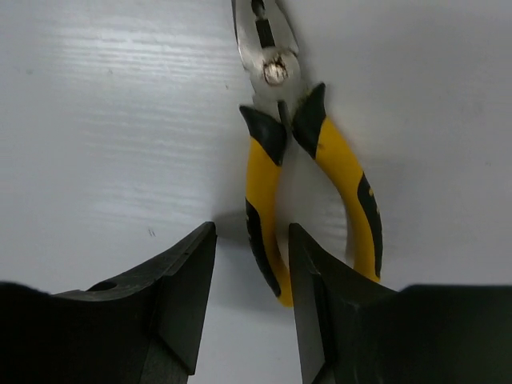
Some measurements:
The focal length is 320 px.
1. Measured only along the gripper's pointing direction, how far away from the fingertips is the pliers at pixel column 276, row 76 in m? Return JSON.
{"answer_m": 0.025}
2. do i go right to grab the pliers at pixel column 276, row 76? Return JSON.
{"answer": true}
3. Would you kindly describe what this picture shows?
A pair of pliers with yellow and black handles lies on a plain, pale grey surface, with the two black fingers of a gripper at the bottom of the view.
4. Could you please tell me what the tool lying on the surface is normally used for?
It is normally used for gripping, bending or cutting things such as wire.
